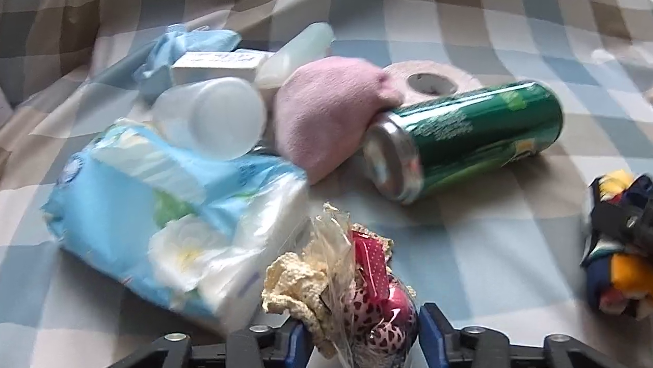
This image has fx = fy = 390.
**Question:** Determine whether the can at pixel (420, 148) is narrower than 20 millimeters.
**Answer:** no

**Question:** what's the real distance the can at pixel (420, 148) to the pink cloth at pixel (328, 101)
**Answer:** around 60 millimeters

